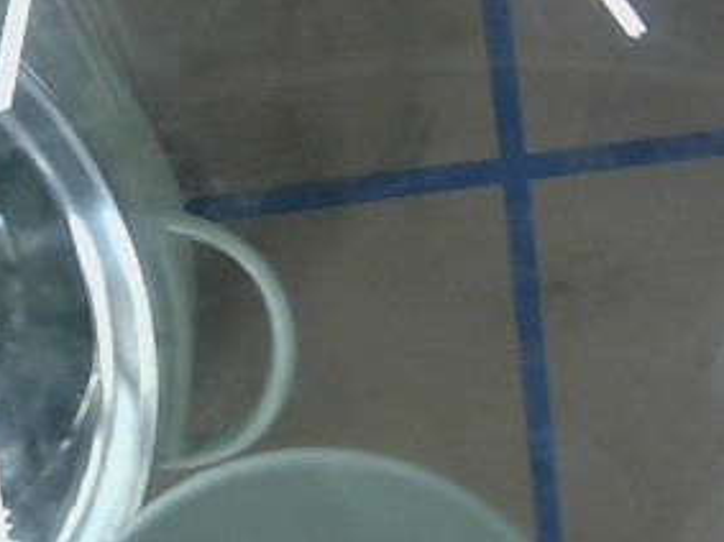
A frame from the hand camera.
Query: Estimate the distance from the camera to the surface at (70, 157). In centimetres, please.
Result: 26.5
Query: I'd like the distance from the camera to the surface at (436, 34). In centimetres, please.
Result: 43.2
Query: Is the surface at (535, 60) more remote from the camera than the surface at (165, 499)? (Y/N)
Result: Y
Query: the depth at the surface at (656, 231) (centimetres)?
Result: 45.8
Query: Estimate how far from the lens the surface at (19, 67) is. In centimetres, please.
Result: 23.2
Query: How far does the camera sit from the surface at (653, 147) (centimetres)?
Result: 45.1
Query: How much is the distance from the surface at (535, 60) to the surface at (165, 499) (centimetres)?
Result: 32.1
